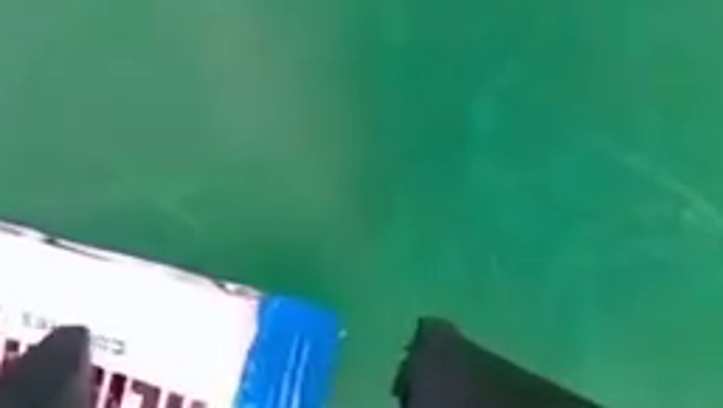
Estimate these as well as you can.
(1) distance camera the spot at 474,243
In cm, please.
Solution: It's about 13.3 centimeters away.
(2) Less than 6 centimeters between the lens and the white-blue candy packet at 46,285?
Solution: No.
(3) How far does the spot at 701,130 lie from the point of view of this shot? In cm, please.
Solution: Roughly 13.1 centimeters from the viewpoint.
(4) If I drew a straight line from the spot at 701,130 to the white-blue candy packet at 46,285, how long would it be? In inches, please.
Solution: 3.7 inches or so.
